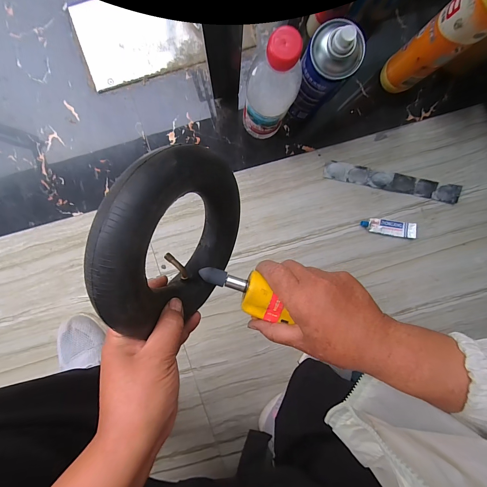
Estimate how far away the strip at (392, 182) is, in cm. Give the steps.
Endpoints: (324, 169), (460, 195)
Real size ~ 25.0 cm
Size in pixels = sqrt((460 - 324)**2 + (195 - 169)**2) = 138 px
Focal length ~ 280 px
Depth = focal length * real size / size in pixels = 280 * 25.0 / 138 = 50.7 cm
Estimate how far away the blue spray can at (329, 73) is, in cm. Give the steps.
Endpoints: (350, 20), (300, 119)
Real size ~ 15.3 cm
Size in pixels = sqrt((350 - 300)**2 + (119 - 20)**2) = 111 px
Depth = focal length * real size / size in pixels = 280 * 15.3 / 111 = 38.6 cm
